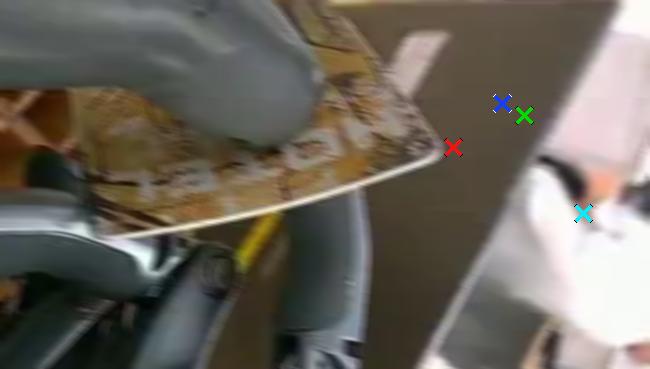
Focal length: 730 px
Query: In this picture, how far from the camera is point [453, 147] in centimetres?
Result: approx. 38.1 centimeters
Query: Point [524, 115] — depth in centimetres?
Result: approx. 36.8 centimeters
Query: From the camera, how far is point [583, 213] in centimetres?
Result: approx. 214.0 centimeters
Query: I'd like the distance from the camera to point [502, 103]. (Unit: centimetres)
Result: approx. 38.1 centimeters
